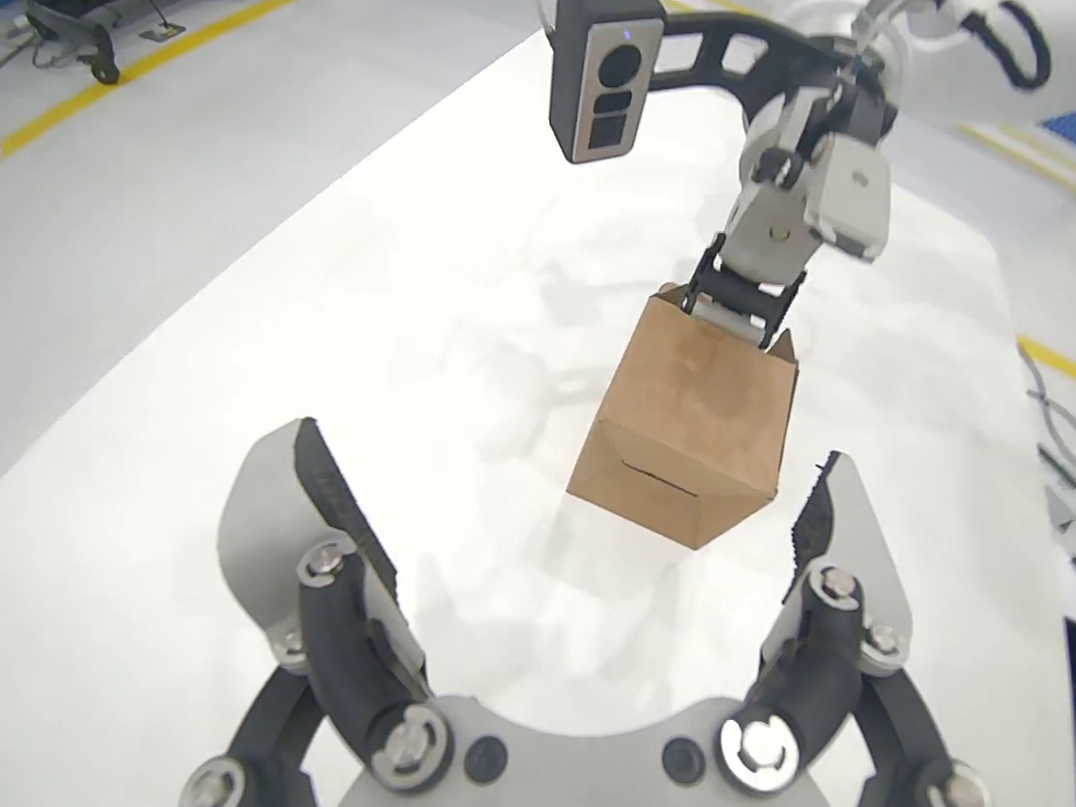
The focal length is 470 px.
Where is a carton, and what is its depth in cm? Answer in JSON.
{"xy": [693, 407], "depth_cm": 20.2}
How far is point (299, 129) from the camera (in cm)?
126.8
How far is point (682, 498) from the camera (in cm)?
21.8
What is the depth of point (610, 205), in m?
0.387
